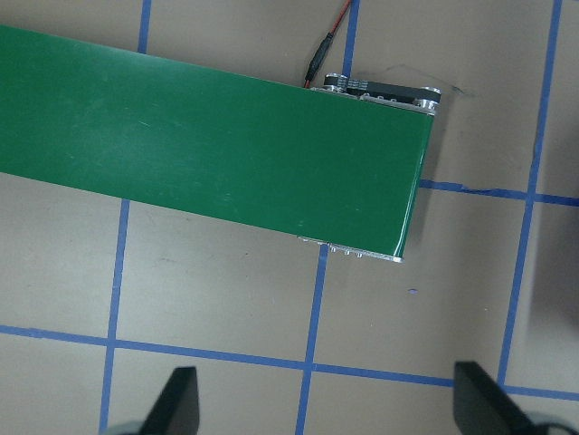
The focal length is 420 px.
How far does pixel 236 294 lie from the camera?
51.1 centimetres

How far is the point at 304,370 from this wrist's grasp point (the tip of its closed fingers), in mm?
381

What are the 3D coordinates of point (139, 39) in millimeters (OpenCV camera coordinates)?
(-183, -206, 491)

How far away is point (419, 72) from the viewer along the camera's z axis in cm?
49.4

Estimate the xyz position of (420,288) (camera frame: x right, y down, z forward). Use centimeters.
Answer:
(15.3, 9.0, 51.0)

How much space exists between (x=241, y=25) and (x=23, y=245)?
1.221 feet

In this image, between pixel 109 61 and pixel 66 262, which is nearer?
pixel 109 61

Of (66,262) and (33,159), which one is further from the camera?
(66,262)

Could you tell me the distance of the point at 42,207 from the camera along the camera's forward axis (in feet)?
1.655

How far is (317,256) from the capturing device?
0.507 metres

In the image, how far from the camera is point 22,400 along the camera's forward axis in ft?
1.707

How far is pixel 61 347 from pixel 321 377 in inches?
12.79

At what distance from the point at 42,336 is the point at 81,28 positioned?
0.376 m

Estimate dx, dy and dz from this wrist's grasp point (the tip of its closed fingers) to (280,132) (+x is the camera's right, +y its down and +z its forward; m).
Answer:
(-0.025, -0.144, 0.270)

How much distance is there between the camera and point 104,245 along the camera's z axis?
50.7 centimetres

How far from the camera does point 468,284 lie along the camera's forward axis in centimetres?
50.9

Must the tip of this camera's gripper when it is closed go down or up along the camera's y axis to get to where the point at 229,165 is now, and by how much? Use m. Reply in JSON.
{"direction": "up", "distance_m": 0.111}

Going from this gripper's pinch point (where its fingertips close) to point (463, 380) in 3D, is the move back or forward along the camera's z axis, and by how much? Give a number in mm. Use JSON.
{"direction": "back", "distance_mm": 23}

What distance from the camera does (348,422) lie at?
52.1 cm

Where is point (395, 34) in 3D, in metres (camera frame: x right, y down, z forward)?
(0.119, -0.212, 0.492)

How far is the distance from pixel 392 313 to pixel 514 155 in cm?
24.0

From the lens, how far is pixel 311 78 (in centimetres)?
49.1

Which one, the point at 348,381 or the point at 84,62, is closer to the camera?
the point at 84,62

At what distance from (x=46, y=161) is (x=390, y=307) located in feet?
1.369

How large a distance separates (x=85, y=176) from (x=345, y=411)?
40.8 cm
